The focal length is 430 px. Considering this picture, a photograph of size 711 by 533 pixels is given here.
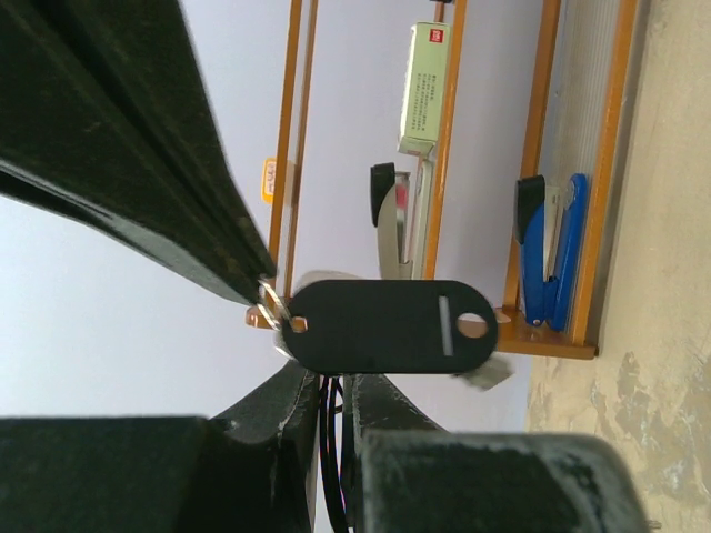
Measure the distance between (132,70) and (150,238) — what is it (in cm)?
3.1

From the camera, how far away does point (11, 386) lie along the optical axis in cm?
56.2

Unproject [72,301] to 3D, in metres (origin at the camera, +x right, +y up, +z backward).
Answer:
(-0.377, -0.041, -0.559)

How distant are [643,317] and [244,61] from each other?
527 mm

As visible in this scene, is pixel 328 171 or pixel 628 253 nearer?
pixel 628 253

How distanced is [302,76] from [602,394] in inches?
15.03

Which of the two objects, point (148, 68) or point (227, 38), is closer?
point (148, 68)

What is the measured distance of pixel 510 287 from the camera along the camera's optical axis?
21.24 inches

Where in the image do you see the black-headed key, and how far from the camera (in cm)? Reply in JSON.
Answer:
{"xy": [384, 324], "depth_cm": 9.4}

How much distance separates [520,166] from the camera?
550mm

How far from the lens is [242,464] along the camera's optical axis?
0.041 metres

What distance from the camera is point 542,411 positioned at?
46.9cm

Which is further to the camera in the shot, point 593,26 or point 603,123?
point 593,26

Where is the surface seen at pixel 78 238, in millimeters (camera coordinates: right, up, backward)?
(-369, 42, -559)

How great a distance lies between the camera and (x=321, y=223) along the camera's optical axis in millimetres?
556

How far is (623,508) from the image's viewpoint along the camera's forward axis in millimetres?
31

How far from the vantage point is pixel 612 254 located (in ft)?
1.203

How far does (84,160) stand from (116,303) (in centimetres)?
56.8
